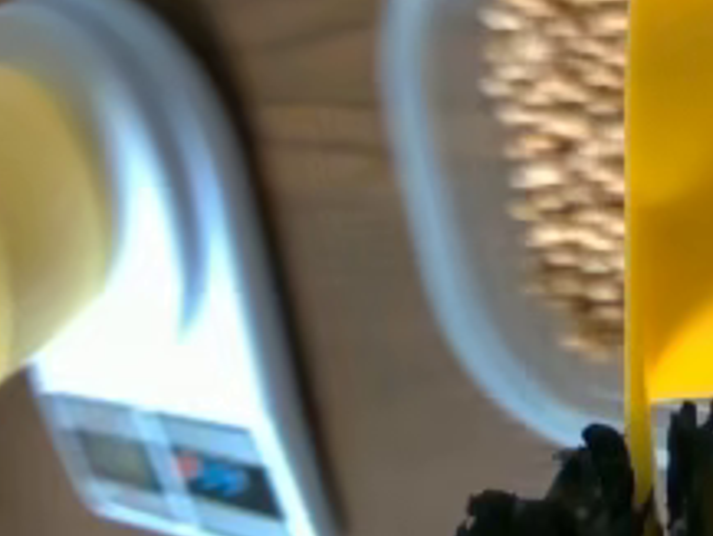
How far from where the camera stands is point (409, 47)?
0.22m

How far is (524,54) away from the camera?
0.721ft

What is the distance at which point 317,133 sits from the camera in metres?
0.36

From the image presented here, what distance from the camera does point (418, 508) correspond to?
38.1cm

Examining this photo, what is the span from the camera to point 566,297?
0.23 metres

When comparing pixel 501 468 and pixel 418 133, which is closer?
pixel 418 133

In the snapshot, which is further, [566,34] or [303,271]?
[303,271]

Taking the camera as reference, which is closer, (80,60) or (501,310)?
(501,310)

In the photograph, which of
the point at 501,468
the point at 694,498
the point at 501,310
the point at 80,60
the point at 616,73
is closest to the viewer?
the point at 694,498

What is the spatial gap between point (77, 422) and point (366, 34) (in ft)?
0.80

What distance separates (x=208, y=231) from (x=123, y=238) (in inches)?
1.14

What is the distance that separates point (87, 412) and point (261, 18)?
201mm

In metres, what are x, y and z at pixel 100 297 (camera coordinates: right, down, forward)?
(-0.084, 0.009, 0.399)

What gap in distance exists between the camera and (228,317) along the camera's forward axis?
1.263ft

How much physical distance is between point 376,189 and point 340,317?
0.05m

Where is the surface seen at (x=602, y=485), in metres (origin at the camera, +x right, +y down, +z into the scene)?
(0.020, 0.018, 0.088)

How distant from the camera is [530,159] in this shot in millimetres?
228

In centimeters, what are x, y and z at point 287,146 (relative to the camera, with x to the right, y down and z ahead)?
(-2.2, -4.1, 37.1)

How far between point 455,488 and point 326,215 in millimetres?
99

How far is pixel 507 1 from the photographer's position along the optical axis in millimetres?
216

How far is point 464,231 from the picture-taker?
229mm

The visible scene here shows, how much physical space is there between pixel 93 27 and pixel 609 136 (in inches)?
8.73

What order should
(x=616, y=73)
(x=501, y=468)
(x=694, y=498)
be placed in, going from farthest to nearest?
(x=501, y=468)
(x=616, y=73)
(x=694, y=498)
